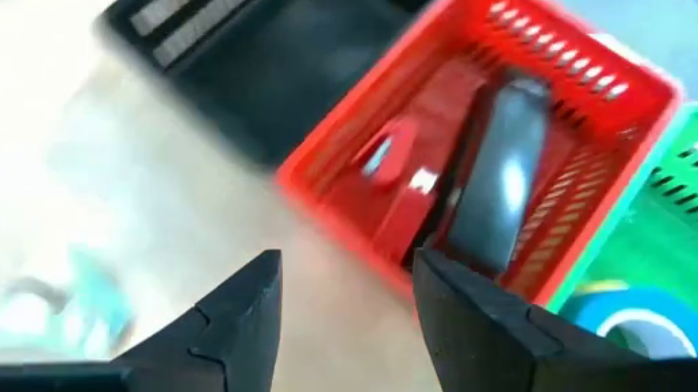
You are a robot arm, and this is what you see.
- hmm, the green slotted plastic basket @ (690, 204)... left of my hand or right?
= right
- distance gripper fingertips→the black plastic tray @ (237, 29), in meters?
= 0.199
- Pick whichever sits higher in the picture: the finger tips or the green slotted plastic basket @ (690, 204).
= The green slotted plastic basket @ (690, 204)
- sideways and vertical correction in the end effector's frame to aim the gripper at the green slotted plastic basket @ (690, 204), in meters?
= right: 0.184; down: 0.030
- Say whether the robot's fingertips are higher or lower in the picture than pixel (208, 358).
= Higher
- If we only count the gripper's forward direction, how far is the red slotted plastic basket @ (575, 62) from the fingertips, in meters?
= 0.125
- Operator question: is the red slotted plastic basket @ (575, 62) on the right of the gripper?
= Yep
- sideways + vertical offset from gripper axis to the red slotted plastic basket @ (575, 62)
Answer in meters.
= right: 0.117; up: 0.040
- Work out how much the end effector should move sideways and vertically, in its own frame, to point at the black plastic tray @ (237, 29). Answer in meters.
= left: 0.055; up: 0.054
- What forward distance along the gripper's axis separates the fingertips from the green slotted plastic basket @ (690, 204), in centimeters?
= 11.2
